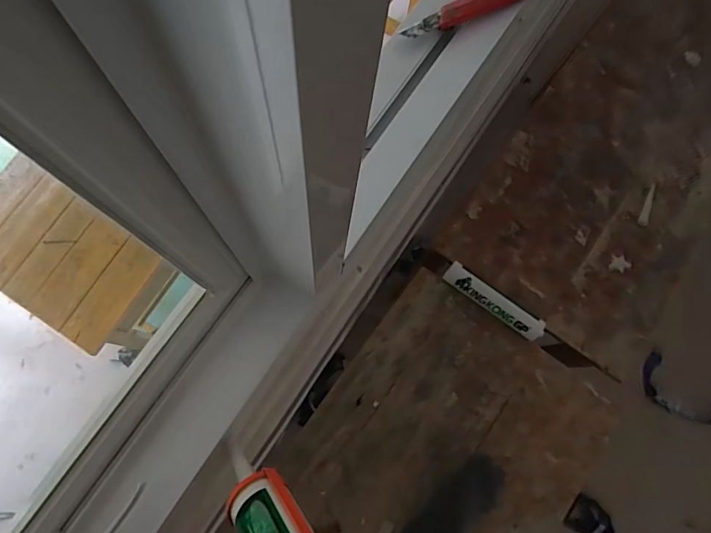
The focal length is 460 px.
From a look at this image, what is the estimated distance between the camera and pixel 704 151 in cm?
104.4

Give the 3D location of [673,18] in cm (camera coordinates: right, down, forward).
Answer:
(72.5, -57.0, 110.1)

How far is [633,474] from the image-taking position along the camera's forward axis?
1540mm

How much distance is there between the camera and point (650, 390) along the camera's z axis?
1550mm

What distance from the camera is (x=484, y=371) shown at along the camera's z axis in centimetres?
94.9

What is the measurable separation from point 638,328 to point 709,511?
38.08 inches

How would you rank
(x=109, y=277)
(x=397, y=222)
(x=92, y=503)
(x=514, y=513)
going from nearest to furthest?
(x=92, y=503)
(x=397, y=222)
(x=514, y=513)
(x=109, y=277)

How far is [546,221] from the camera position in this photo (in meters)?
1.01

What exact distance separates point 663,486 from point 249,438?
63.54 inches

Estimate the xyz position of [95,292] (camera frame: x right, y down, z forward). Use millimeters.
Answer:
(-551, 55, 932)

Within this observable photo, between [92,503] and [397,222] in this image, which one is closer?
[92,503]

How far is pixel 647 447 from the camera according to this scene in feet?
5.07

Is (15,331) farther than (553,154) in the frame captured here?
Yes

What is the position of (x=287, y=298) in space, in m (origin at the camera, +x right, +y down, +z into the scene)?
(-0.065, 0.030, 0.425)

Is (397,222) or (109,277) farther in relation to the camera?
(109,277)

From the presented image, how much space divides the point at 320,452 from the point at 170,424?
21.61 inches

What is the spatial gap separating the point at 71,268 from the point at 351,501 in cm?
74.6

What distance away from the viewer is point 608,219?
1.01 m

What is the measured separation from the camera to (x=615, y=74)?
1.07 m

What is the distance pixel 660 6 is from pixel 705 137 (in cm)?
31.8

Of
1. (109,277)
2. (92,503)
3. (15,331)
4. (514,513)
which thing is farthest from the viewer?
(15,331)

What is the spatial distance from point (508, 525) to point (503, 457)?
0.371 ft

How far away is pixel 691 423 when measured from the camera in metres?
1.51
